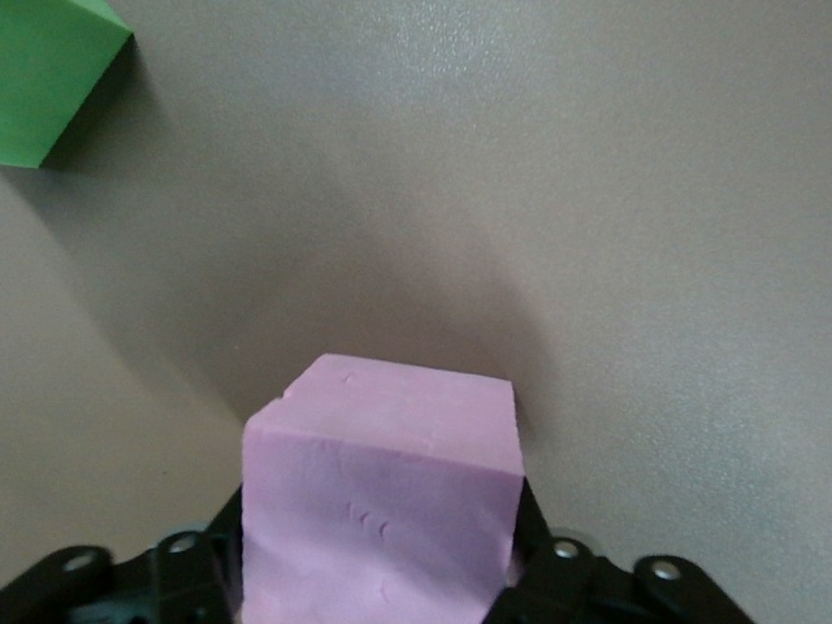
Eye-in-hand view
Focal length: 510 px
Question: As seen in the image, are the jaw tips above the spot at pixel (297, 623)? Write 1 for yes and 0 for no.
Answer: 1

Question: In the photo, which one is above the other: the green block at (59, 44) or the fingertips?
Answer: the green block at (59, 44)

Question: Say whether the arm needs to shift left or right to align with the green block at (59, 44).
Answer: left

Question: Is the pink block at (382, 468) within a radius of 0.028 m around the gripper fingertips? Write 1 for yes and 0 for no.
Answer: 0

